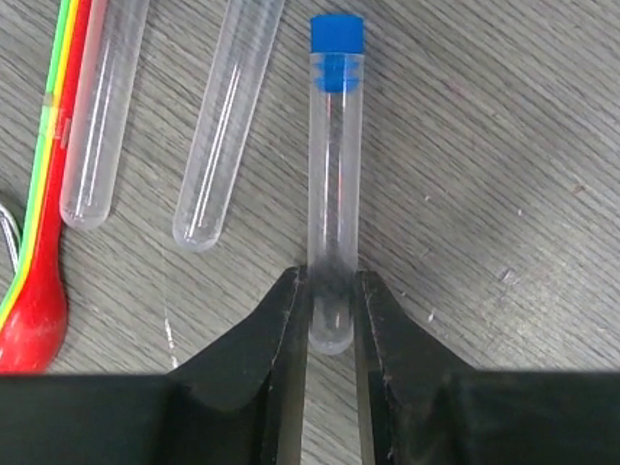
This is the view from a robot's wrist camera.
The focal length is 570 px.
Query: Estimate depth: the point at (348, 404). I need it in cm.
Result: 16.0 centimetres.
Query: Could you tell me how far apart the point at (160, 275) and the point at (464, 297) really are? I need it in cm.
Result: 8.3 centimetres.
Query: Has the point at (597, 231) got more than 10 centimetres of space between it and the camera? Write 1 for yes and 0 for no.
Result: 1
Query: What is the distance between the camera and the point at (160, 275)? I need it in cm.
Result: 16.0 centimetres.
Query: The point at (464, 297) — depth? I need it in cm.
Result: 14.9 centimetres.
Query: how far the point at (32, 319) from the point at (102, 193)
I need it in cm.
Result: 3.8 centimetres.
